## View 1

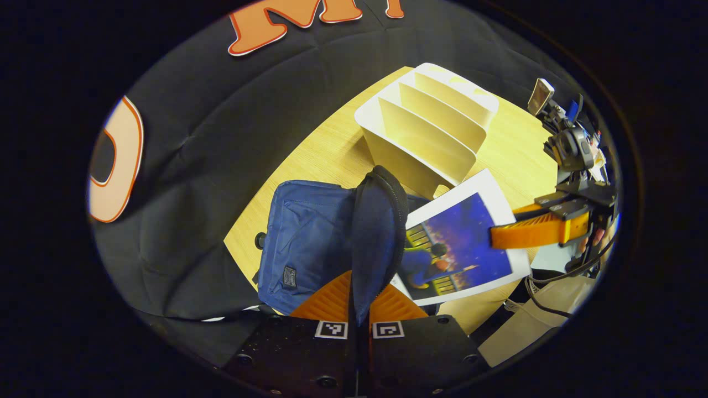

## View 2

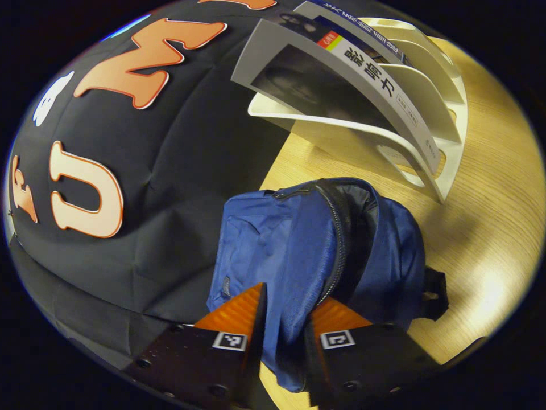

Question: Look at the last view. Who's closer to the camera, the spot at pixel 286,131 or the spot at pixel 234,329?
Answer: the spot at pixel 234,329

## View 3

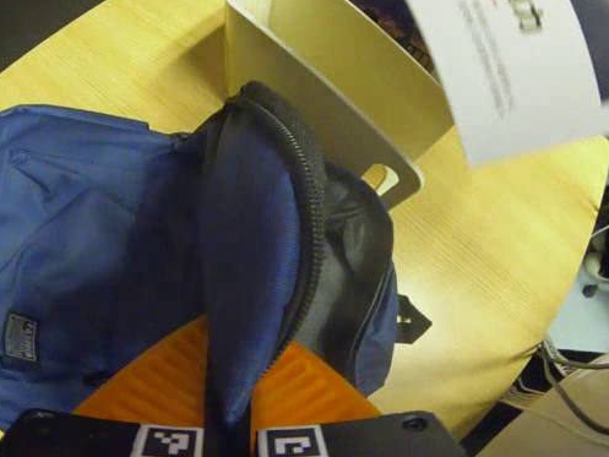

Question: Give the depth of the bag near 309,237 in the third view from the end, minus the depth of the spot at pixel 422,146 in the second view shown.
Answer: 19.9 cm

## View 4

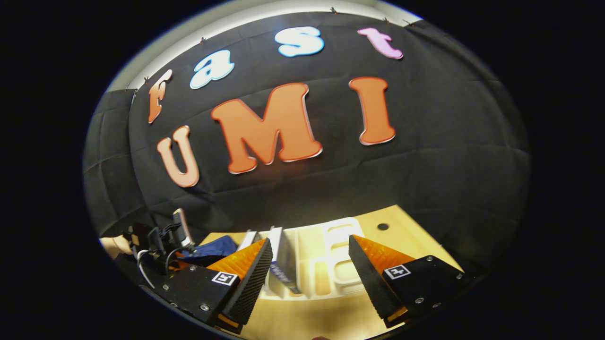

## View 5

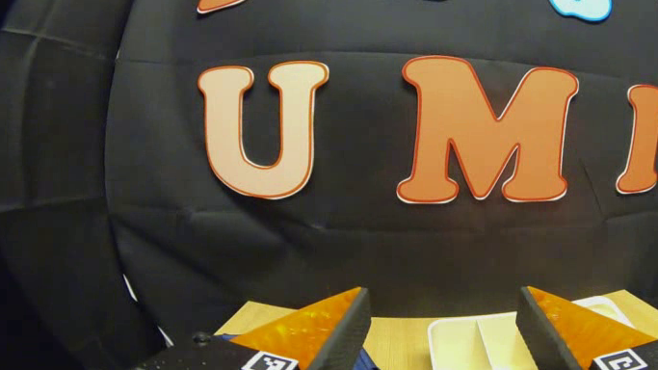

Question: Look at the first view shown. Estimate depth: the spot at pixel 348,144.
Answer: around 49.0 cm

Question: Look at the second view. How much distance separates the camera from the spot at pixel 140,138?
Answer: around 33.3 cm

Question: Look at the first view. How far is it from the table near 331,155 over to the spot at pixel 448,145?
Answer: around 32.1 cm

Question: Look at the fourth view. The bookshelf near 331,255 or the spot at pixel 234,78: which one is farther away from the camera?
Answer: the spot at pixel 234,78

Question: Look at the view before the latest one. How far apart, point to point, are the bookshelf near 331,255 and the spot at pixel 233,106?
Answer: around 63.3 cm

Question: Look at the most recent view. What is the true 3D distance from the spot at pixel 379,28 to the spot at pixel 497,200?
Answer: around 44.1 cm

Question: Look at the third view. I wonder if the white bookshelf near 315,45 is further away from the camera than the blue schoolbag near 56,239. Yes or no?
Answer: yes

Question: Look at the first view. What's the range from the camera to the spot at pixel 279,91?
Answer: around 29.9 cm

